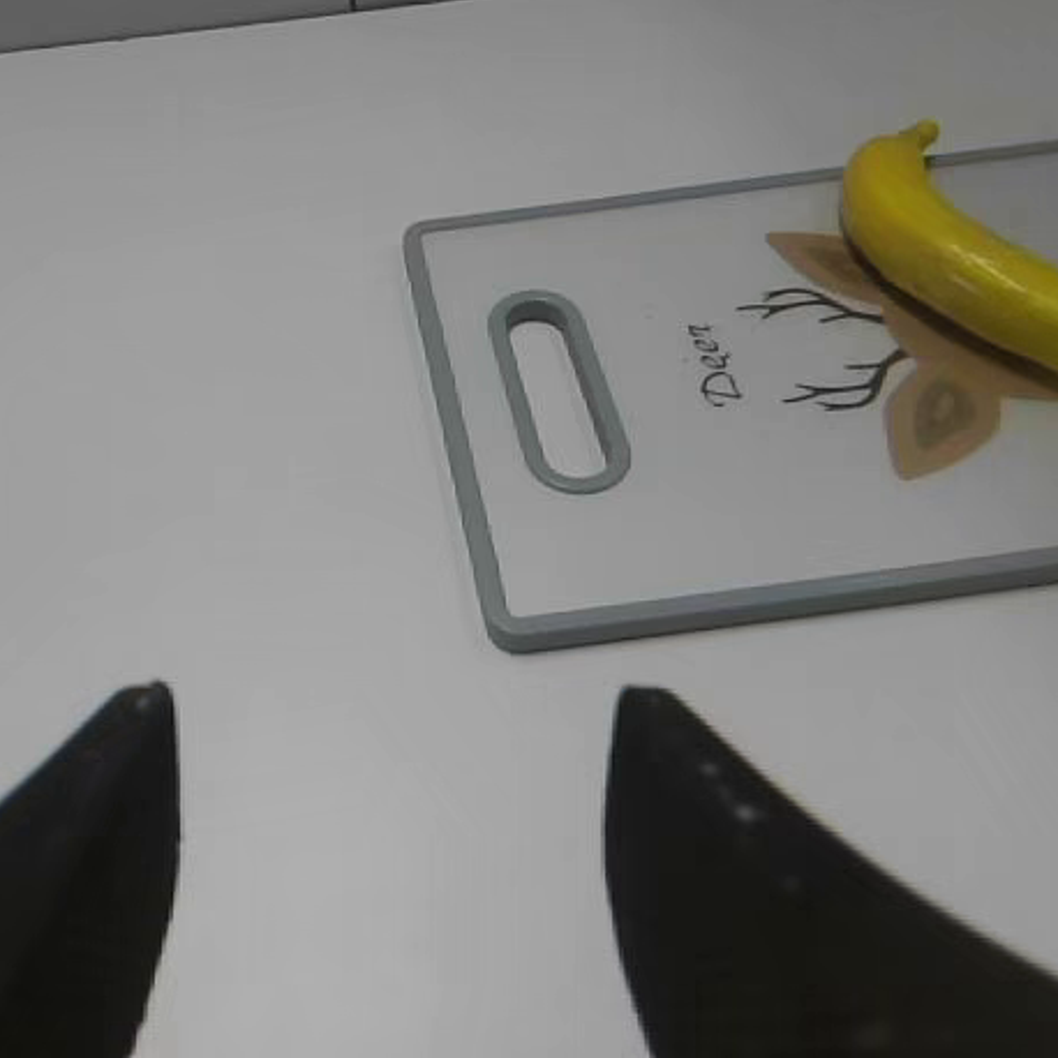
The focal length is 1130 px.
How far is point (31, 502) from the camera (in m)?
0.438
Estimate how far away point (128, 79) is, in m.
0.627
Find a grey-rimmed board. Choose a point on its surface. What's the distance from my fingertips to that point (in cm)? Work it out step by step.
Where the fingertips would meet: pixel (390, 776), depth ≈ 12.0 cm
Grey-rimmed board: pixel (811, 451), depth ≈ 42.4 cm
Ahead = object depth - fingertip depth = 42.4 - 12.0 = 30.4 cm
Right of the fingertips ≈ 16.2 cm
Down from the fingertips ≈ -3.9 cm
Total distance = √(ahead² + right² + down²) = √(30.4² + 16.2² + (-3.9)²) = 34.7 cm
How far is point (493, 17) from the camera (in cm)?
64.5
